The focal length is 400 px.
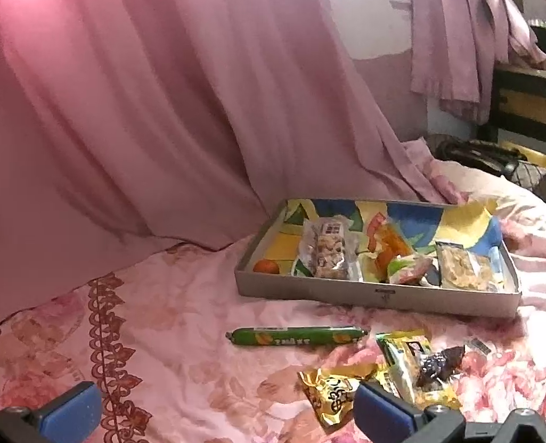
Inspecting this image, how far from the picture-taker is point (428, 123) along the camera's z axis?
0.97 meters

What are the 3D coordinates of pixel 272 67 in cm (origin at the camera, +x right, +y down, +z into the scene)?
(0.5, -28.9, 70.3)

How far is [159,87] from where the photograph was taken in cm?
60.6

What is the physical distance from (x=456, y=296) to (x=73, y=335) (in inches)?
17.75

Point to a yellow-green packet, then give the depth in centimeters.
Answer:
[407, 352], 36.6 centimeters

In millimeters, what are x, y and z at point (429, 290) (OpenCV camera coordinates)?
(176, 71, 413)

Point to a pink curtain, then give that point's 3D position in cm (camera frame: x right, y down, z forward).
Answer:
(39, 107), at (-33.6, -18.5, 49.8)

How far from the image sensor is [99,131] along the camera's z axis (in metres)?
0.54

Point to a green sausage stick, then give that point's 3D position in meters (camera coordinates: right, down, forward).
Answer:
(298, 334), at (0.027, 0.116, 0.397)

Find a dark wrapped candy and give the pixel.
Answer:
(439, 362)

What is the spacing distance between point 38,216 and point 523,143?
1.12 m

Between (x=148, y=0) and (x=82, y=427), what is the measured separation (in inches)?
26.16

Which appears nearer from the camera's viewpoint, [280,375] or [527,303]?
[280,375]

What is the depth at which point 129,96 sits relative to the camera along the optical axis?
576 millimetres

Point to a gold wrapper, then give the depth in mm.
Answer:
(332,392), 328 mm

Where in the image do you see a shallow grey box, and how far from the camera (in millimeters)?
[375,296], 436 millimeters

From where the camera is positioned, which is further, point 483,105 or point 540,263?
point 483,105

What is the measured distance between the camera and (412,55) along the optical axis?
2.880ft

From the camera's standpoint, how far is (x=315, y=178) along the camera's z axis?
764mm

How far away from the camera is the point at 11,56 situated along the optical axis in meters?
0.44

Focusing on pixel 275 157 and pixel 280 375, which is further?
pixel 275 157

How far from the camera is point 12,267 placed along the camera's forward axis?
1.639 ft

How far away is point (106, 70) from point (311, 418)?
548 mm
